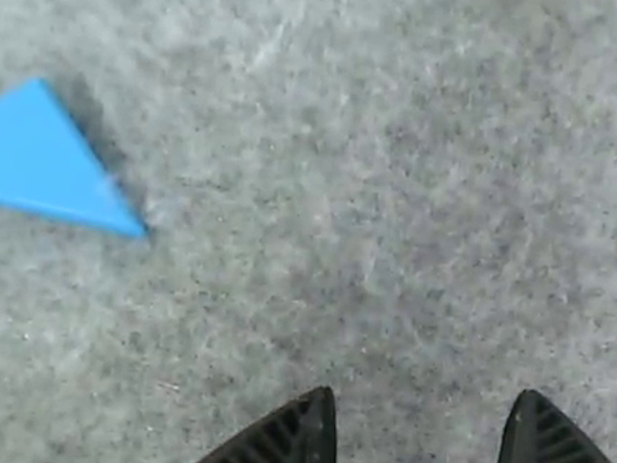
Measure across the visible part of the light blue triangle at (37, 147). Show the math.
Actual span ~ 2.3 cm
Opposite edges: (24, 209), (51, 89)
Apparent span = sqrt((51 - 24)**2 + (209 - 89)**2) = 123 px
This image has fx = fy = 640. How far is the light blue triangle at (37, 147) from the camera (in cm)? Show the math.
Distance = focal length * actual span / apparent span = 640 * 2.3 / 123 = 12.0 cm
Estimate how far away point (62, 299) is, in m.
0.128
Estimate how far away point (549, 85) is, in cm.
14.1
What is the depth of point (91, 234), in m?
0.128
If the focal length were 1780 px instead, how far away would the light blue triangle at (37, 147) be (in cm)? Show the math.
Distance = focal length * actual span / apparent span = 1780 * 2.3 / 123 = 33.3 cm
